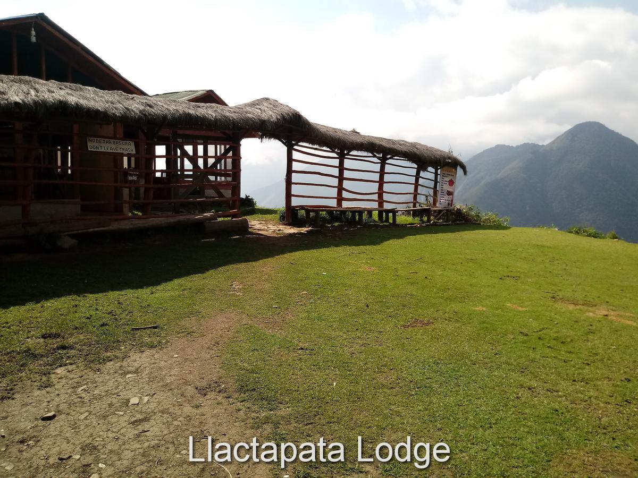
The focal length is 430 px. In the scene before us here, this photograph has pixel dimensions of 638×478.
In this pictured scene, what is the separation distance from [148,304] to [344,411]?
345cm

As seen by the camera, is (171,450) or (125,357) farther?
(125,357)

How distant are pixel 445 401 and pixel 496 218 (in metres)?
17.8

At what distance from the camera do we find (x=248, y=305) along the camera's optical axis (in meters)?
6.16

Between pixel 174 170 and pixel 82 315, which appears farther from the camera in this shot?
pixel 174 170

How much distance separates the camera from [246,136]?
51.5ft

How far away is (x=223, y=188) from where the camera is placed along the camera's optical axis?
1855cm

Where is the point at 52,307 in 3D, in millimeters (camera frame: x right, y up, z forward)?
(-3394, -876, 5465)

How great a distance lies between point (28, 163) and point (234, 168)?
499 centimetres

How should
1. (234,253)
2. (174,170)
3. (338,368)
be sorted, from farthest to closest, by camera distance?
(174,170) > (234,253) > (338,368)

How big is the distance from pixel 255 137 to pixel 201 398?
15205 millimetres

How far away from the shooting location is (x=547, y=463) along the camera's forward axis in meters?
3.07

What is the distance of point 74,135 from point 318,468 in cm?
797

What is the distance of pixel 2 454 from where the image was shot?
118 inches

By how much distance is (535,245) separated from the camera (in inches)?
485

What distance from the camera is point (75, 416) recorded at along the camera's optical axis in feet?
11.3

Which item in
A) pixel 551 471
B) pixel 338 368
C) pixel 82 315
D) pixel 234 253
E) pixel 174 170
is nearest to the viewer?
pixel 551 471

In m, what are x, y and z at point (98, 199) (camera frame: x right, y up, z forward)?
(-5.67, 1.02, 11.05)

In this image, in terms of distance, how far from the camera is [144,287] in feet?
21.6

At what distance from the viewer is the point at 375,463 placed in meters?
3.06

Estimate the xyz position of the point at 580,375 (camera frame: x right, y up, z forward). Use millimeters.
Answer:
(2665, -1396, 4379)

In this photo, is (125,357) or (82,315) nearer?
(125,357)

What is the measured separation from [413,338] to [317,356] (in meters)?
1.29
